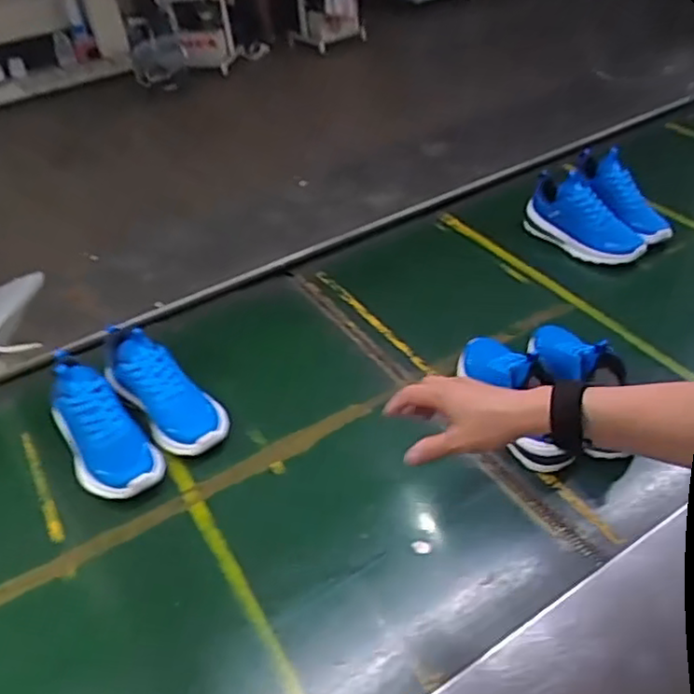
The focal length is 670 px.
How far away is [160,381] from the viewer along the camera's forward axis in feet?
3.036

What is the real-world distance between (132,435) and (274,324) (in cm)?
28.1

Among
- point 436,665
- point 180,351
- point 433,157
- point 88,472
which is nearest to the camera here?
point 436,665

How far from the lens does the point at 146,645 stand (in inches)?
27.95

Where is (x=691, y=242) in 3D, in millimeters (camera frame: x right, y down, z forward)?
(620, -187, 1208)

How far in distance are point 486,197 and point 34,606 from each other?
1.127 metres

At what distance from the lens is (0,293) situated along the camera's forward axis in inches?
47.29

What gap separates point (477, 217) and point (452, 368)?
555 millimetres

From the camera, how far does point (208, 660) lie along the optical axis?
0.707 m

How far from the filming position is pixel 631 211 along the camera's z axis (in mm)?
1200

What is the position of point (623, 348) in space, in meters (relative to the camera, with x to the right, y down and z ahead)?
(0.408, 0.002, 0.991)

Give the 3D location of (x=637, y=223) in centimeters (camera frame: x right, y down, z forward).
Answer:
(51.7, -22.0, 119.6)

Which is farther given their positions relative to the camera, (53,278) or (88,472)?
(53,278)

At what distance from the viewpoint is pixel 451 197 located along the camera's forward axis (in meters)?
1.403

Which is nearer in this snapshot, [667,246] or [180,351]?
[180,351]

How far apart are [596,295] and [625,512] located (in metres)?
0.473

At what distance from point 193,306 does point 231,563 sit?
0.491 meters

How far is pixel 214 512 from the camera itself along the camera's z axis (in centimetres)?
83.7

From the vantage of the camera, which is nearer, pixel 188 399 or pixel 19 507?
pixel 188 399

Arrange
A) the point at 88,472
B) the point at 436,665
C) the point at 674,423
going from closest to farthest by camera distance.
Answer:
the point at 674,423 < the point at 436,665 < the point at 88,472

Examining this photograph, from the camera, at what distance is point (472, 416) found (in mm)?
546

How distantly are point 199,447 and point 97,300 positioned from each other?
376mm

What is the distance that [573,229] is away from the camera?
1.188 metres
